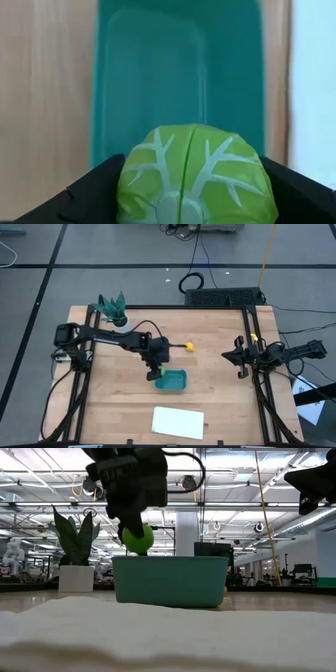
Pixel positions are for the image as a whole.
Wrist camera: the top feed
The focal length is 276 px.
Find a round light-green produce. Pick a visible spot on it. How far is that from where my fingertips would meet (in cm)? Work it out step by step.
Where the fingertips would meet: at (194, 171), depth: about 11.0 cm
Round light-green produce: at (196, 198), depth: about 7.6 cm
Ahead = object depth - fingertip depth = 7.6 - 11.0 = -3.4 cm
Right of the fingertips: about -0.3 cm
Down from the fingertips: about 0.2 cm
Total distance = sqrt(ahead^2 + right^2 + down^2) = sqrt((-3.4)^2 + (-0.3)^2 + 0.2^2) = 3.4 cm
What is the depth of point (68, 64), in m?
0.181
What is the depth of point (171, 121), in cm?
20.3
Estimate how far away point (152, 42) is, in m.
0.201
